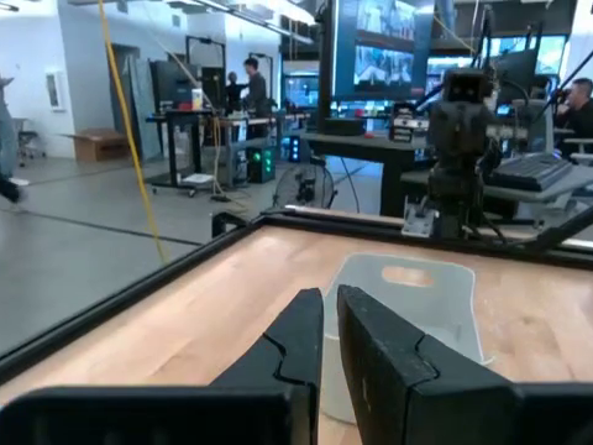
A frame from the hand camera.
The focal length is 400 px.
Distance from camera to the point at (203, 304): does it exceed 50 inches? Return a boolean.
false

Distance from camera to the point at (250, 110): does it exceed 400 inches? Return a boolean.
false

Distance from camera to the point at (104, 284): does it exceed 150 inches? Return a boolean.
false

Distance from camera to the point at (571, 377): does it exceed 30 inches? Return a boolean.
false

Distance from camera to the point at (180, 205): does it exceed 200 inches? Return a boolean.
false

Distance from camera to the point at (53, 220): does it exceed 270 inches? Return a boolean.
false

